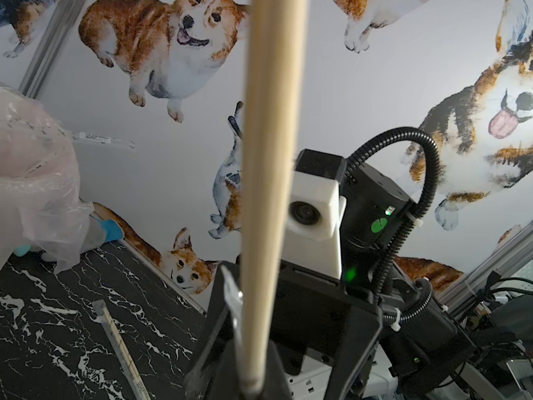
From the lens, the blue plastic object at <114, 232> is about 0.719m away.
